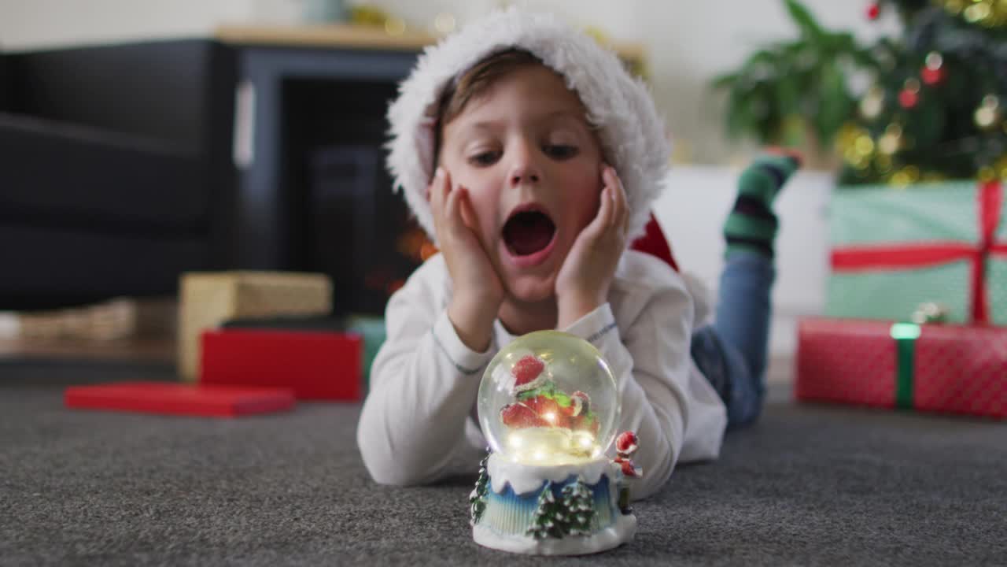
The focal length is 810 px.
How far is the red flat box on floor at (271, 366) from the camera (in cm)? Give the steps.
Edge pixels: (199, 362), (362, 368)
Physical span ≈ 28.7 cm
Span in the image = sqrt((362 - 199)^2 + (368 - 362)^2) = 163 px
Depth = focal length * physical span / span in the image = 810 * 28.7 / 163 = 142.6 cm
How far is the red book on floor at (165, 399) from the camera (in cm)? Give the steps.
Edge pixels: (64, 393), (294, 406)
Physical span ≈ 34.8 cm
Span in the image = sqrt((294 - 64)^2 + (406 - 393)^2) = 230 px
Depth = focal length * physical span / span in the image = 810 * 34.8 / 230 = 122.6 cm
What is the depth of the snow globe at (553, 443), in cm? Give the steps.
Edge pixels: (550, 330), (550, 556)
Physical span ≈ 15.0 cm
Span in the image = 556 - 330 = 226 px
Depth = focal length * physical span / span in the image = 810 * 15.0 / 226 = 53.8 cm
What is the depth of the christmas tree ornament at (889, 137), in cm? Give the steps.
Edge pixels: (890, 123), (890, 155)
Physical span ≈ 7.4 cm
Span in the image = 155 - 123 = 32 px
Depth = focal length * physical span / span in the image = 810 * 7.4 / 32 = 187.3 cm
